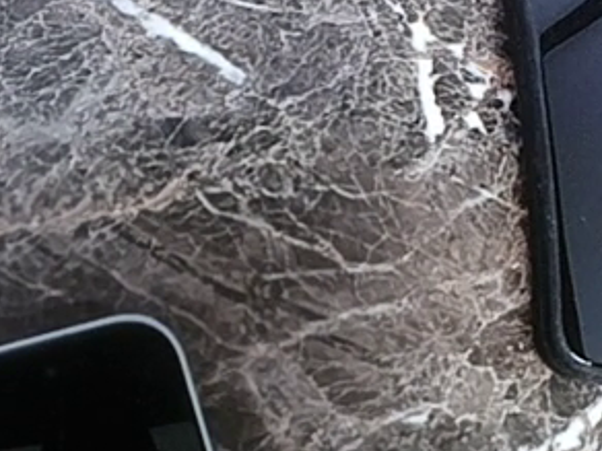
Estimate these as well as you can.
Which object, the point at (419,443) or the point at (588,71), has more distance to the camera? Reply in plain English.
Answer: Between the point at (419,443) and the point at (588,71), the more distant from the lens is the point at (588,71).
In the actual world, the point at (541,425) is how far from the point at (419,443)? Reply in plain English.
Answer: Measured in 3D, the distance from the point at (541,425) to the point at (419,443) is 37 mm.
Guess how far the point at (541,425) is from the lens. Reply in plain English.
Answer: The distance from the camera to the point at (541,425) is 178 mm.
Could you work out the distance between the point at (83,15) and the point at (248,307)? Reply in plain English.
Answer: Between the point at (83,15) and the point at (248,307), the distance is 88 mm.
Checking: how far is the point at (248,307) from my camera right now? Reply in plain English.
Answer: The estimated depth of the point at (248,307) from the camera is 165 mm.
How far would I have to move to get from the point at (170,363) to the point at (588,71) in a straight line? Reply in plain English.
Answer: Measured in 3D, the distance from the point at (170,363) to the point at (588,71) is 150 mm.
